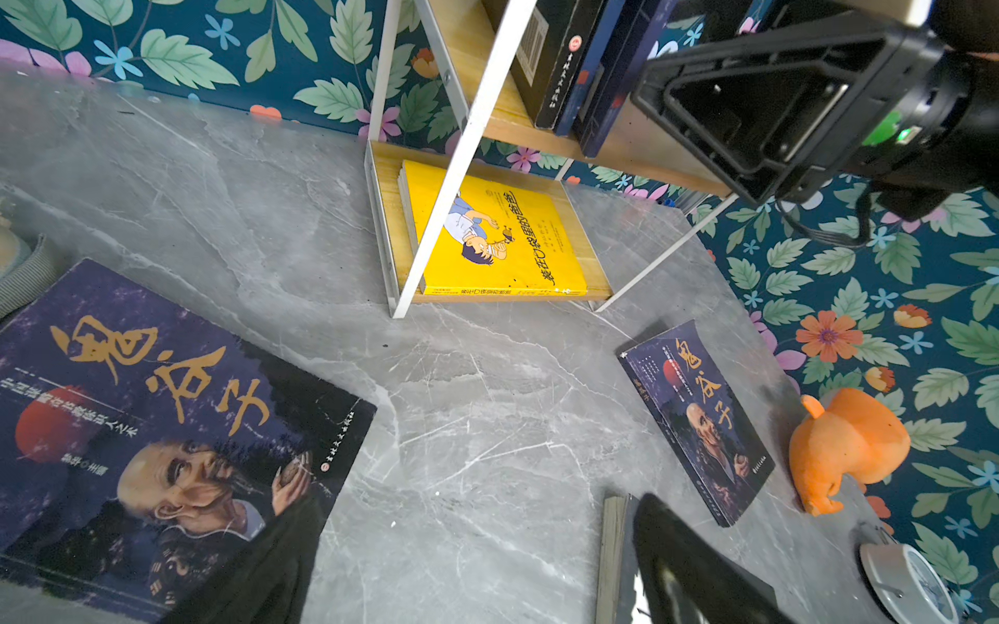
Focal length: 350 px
the navy book seen at column 629, row 46 side relative to gripper (left/right): Right.
the yellow book seen at column 501, row 250 lateral offset from jaws: Right 3 centimetres.
fingers to the navy book seen at column 629, row 46 forward along the tool axis: 14 centimetres.
the yellow book seen at column 501, row 250 forward distance from tips along the gripper's axis: 31 centimetres.
